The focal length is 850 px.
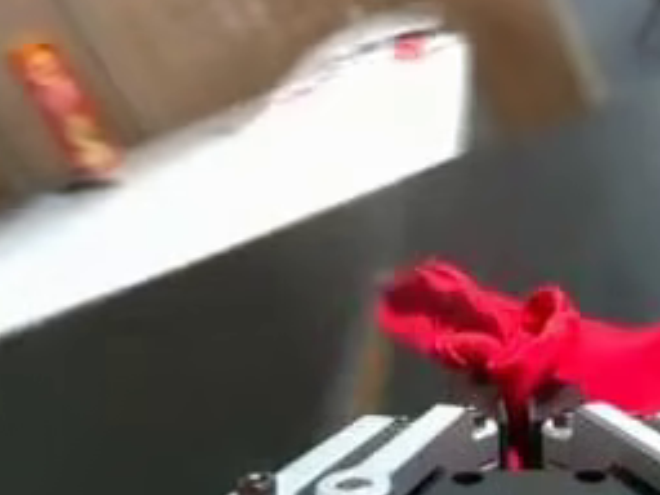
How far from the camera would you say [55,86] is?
4.148 ft

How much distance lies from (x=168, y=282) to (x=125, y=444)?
8.57 inches

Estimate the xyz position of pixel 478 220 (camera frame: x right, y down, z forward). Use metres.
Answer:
(0.093, -0.017, 0.524)

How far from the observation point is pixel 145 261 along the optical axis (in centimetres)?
81.6

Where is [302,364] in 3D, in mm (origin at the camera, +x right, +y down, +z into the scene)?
(-13, 63, 476)

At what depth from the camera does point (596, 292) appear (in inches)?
15.53

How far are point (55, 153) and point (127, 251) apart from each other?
84.0 cm

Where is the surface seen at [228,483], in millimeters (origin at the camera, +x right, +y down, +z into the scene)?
(-45, 108, 414)

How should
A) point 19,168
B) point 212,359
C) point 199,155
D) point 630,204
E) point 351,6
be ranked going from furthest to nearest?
1. point 19,168
2. point 351,6
3. point 199,155
4. point 212,359
5. point 630,204

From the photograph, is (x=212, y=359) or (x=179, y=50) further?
(x=179, y=50)

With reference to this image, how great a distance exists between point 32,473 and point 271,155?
47.7 centimetres

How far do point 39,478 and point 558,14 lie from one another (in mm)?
758

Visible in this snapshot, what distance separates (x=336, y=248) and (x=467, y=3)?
0.695 metres

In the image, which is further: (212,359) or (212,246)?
(212,246)

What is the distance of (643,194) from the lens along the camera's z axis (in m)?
0.451

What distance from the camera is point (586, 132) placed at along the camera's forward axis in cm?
55.9

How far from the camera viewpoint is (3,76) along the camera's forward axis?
5.404 feet

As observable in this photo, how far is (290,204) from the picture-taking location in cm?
76.8

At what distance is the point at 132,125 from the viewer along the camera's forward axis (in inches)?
58.12

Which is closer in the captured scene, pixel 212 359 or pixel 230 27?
pixel 212 359

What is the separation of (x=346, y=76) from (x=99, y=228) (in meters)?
0.324

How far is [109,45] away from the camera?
1.417 metres

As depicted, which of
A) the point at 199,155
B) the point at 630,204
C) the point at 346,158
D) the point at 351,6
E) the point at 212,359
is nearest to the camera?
the point at 630,204
